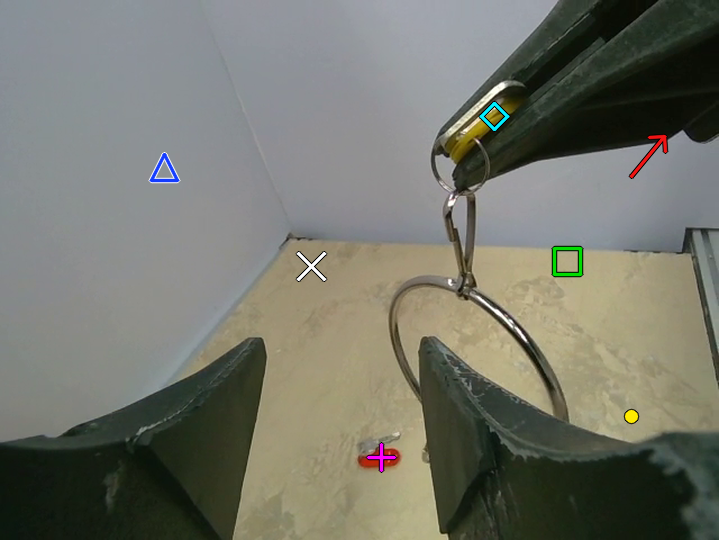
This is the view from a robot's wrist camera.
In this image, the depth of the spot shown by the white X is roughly 84.1 centimetres.
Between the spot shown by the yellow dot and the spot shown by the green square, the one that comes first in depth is the spot shown by the yellow dot.
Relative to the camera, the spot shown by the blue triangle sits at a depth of 68.5 centimetres.
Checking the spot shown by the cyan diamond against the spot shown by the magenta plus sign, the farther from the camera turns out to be the spot shown by the magenta plus sign.
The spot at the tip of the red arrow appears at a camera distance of 13.9 centimetres.
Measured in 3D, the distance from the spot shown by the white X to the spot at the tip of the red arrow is 73.0 centimetres.
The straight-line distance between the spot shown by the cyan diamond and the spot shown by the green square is 63.3 centimetres.
